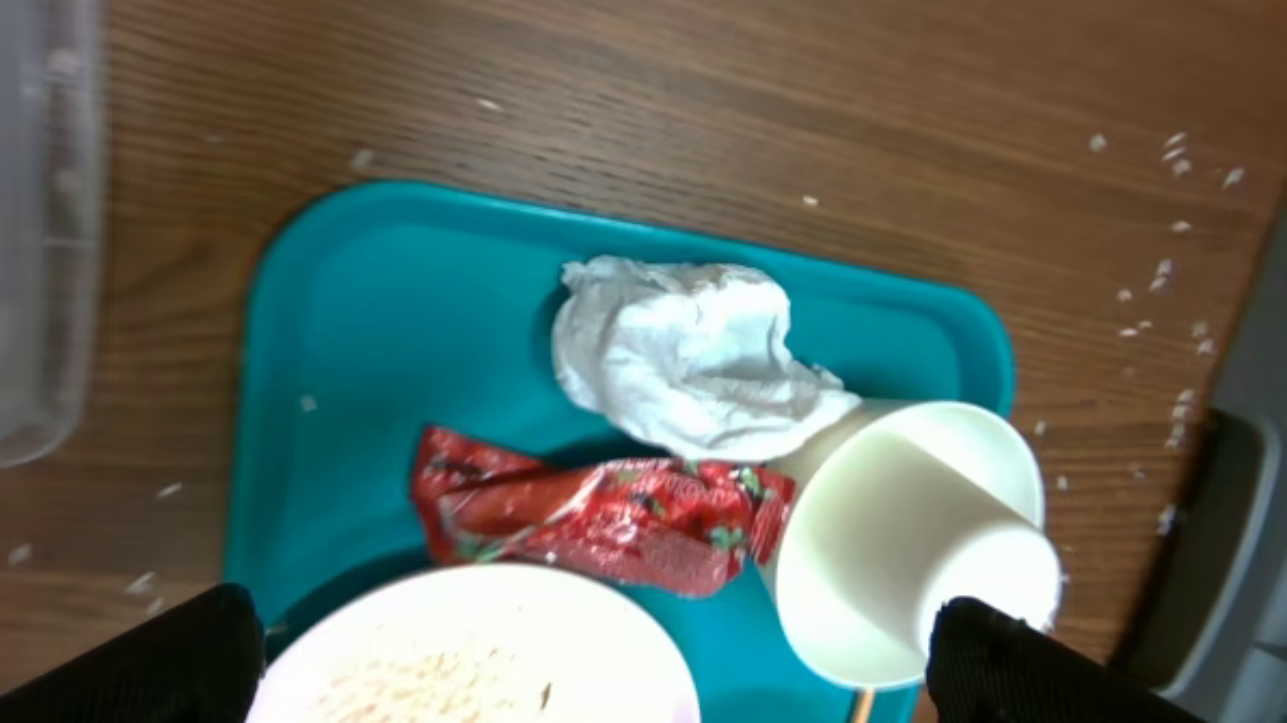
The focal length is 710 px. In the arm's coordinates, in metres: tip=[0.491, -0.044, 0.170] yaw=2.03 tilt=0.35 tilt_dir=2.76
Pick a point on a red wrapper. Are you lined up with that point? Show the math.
Red wrapper: pixel (661, 523)
Going straight down, the gripper lands at: (471, 366)
Offset right in the picture: about 0.066 m
Offset up in the picture: about -0.057 m
Picture right, in the arm's axes = (cos(yaw), sin(yaw)) = (cos(2.03), sin(2.03)) = (-0.443, 0.896)
Picture up, in the arm's axes = (-sin(yaw), cos(yaw)) = (-0.896, -0.443)
Move = offset right * picture right + offset up * picture up = 0.066 * (-0.443, 0.896) + (-0.057) * (-0.896, -0.443) = (0.022, 0.084) m
New position = tip + move = (0.491, -0.044) + (0.022, 0.084) = (0.513, 0.040) m
Distance to move = sqrt(0.022^2 + 0.084^2) = 0.087 m
Lined up (within 0.02 m)? 0.087 >= 0.02, so no
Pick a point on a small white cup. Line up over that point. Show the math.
Small white cup: pixel (914, 525)
Going straight down, the gripper lands at: (471, 366)
Offset right in the picture: about 0.140 m
Offset up in the picture: about -0.047 m
Picture right, in the arm's axes = (cos(yaw), sin(yaw)) = (cos(2.03), sin(2.03)) = (-0.443, 0.896)
Picture up, in the arm's axes = (-sin(yaw), cos(yaw)) = (-0.896, -0.443)
Move = offset right * picture right + offset up * picture up = 0.140 * (-0.443, 0.896) + (-0.047) * (-0.896, -0.443) = (-0.020, 0.146) m
New position = tip + move = (0.491, -0.044) + (-0.020, 0.146) = (0.471, 0.102) m
Distance to move = sqrt((-0.020)^2 + 0.146^2) = 0.147 m
Lined up before moving (within 0.02 m)? 0.147 >= 0.02, so no
